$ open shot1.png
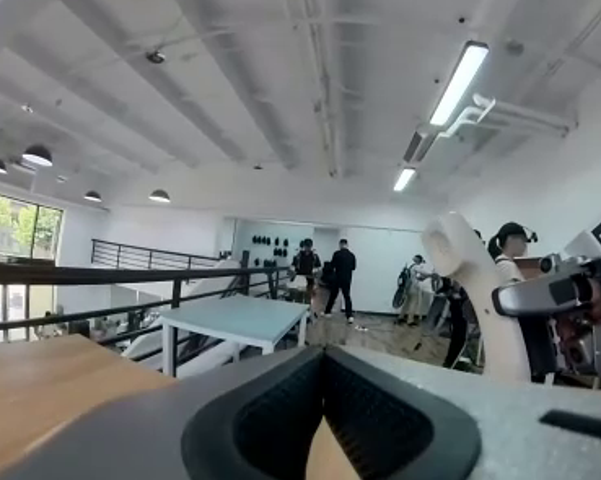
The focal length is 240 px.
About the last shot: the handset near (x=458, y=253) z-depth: 19 cm
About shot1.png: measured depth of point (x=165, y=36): 223 cm
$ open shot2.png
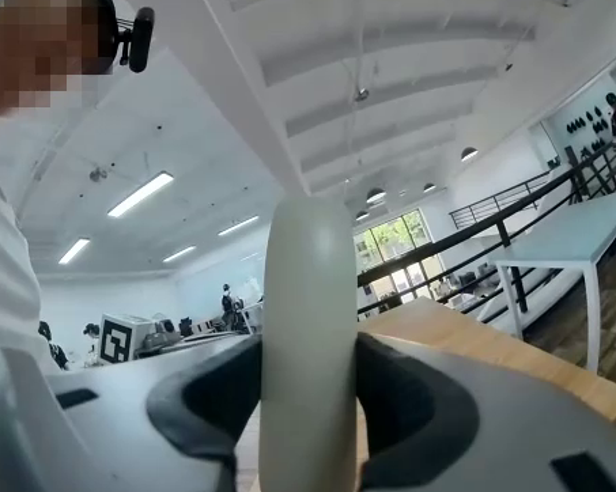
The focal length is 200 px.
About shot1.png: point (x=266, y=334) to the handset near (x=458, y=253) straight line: 139 cm
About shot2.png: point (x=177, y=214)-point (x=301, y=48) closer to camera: point (x=301, y=48)
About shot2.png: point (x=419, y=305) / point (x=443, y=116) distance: 587 cm
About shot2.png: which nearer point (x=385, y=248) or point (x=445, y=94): point (x=445, y=94)
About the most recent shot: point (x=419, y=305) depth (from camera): 111 cm
